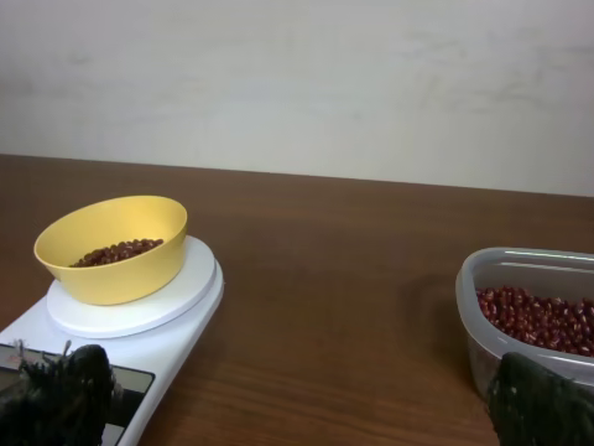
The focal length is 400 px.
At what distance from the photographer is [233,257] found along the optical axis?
0.449m

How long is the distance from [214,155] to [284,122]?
136 millimetres

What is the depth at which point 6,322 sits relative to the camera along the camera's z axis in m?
0.367

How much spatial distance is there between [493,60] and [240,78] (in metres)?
0.347

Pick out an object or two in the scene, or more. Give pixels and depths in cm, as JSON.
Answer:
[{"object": "scale", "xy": [149, 325], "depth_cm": 31.1}, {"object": "bowl", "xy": [113, 248], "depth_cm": 38.5}]

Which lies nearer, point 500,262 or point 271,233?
point 500,262

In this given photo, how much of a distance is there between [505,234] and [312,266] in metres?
0.239

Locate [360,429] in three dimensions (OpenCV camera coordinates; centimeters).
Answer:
(4.2, 13.7, 26.5)

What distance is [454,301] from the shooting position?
1.220 feet

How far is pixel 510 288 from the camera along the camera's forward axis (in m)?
0.309

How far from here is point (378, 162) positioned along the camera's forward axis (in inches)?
23.87

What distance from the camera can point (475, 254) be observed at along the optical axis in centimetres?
30.3

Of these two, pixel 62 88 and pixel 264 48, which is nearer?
pixel 264 48

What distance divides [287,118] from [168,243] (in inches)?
13.76

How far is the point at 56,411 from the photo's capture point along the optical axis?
0.251 ft

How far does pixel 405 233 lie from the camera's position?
48.3cm

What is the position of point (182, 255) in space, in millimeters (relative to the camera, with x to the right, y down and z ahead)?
(-100, 29, 354)

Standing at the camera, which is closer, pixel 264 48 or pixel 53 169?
pixel 264 48
